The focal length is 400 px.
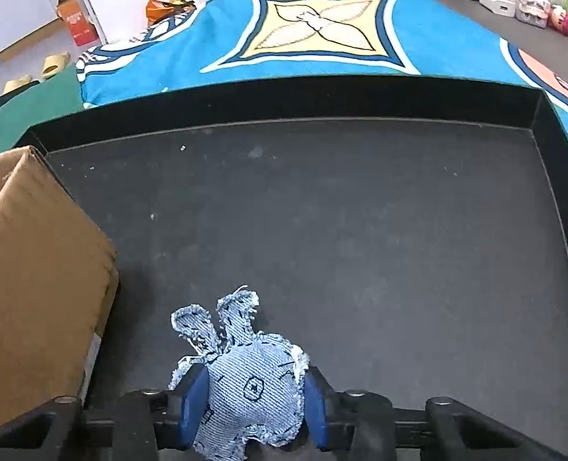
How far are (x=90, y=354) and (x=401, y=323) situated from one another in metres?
0.141

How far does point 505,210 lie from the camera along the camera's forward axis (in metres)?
0.195

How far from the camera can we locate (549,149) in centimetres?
19.9

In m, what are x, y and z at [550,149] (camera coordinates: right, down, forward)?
(0.161, -0.054, 0.198)

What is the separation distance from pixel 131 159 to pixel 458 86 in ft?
0.762

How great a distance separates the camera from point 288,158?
0.800 ft

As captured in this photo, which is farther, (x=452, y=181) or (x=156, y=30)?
(x=156, y=30)

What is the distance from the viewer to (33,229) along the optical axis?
13.0 centimetres

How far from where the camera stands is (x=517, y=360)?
0.148 metres

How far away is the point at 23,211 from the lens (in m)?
0.126

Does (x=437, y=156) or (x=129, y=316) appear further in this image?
(x=437, y=156)

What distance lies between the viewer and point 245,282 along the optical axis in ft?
0.637

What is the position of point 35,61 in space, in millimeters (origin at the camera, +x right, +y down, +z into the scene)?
(-1299, -962, 1698)

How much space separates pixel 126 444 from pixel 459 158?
22.5 centimetres

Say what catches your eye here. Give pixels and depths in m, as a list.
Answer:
- denim rabbit toy (249, 391): 0.127 m
- black tray (351, 226): 0.204 m

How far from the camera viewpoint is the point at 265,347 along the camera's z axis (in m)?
0.136

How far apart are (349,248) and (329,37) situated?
24.1 cm

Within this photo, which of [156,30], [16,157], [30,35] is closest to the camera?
[16,157]
